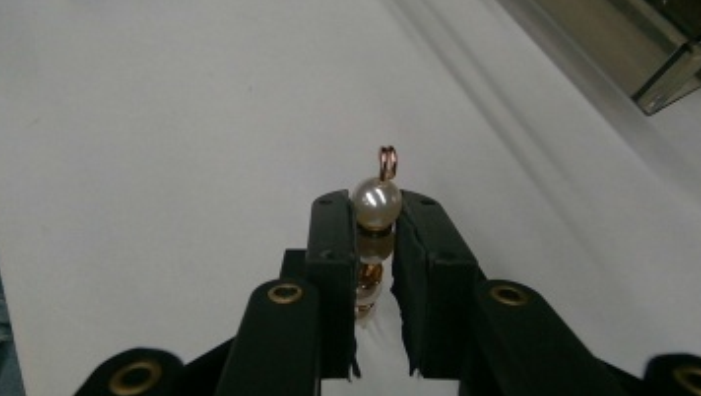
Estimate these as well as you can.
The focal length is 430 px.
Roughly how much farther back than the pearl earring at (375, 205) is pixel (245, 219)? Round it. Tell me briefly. 8 centimetres more distance.
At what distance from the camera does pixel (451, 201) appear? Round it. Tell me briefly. Looks like 17 centimetres.
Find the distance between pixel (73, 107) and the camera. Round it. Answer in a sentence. Its depth is about 20 centimetres.
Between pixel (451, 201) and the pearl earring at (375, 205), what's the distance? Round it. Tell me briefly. Estimated: 9 centimetres.
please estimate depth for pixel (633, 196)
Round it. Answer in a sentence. It's about 17 centimetres away.
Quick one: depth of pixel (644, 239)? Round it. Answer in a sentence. Pixel (644, 239) sits about 16 centimetres away.
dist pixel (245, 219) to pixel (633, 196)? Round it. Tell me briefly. ~15 centimetres
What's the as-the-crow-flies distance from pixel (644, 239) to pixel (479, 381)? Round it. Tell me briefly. Estimated: 13 centimetres.
